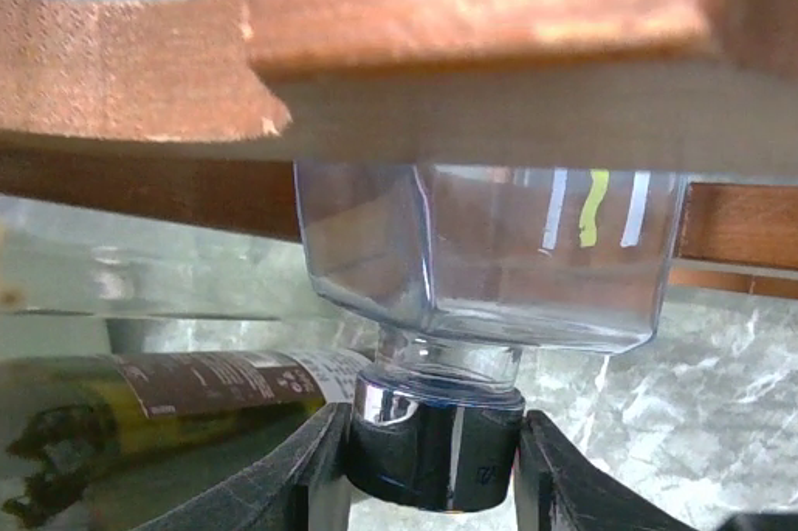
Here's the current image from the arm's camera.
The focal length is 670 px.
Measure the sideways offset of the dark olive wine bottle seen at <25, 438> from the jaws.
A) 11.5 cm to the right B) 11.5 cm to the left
B)

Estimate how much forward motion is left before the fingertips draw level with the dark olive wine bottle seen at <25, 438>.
1.6 cm

